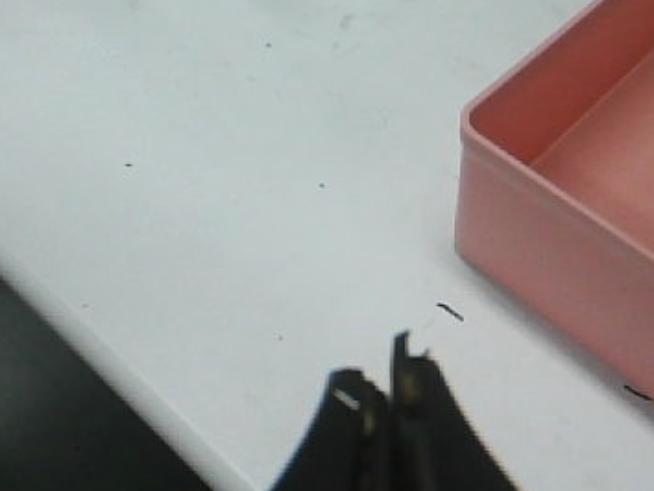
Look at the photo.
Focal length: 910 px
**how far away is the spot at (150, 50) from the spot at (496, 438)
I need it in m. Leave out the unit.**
0.308

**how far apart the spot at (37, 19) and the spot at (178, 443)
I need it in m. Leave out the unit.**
0.291

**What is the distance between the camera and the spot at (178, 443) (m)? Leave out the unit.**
0.427

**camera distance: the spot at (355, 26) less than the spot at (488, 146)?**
No.

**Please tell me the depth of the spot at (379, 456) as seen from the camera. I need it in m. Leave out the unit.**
0.093

